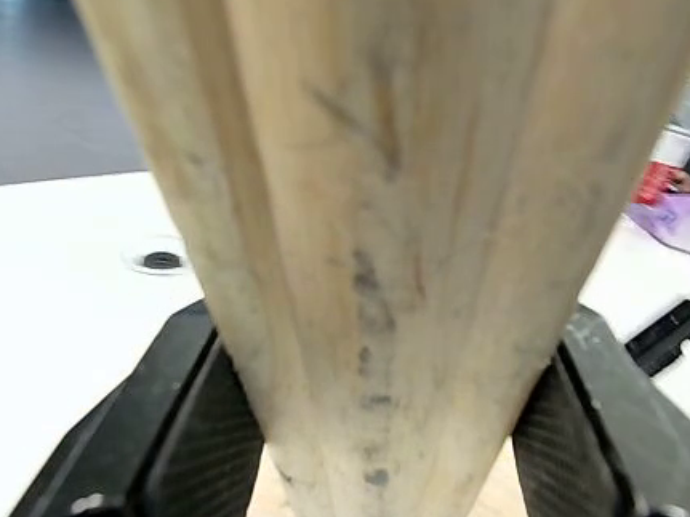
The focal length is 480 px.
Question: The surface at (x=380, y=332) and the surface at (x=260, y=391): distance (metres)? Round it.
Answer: 0.02 m.

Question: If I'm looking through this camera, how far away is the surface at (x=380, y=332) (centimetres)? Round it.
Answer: 6 cm.

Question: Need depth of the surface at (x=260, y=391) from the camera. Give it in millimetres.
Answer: 70 mm.

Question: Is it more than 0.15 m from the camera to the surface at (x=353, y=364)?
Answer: No.

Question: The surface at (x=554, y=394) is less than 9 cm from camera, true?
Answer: Yes.

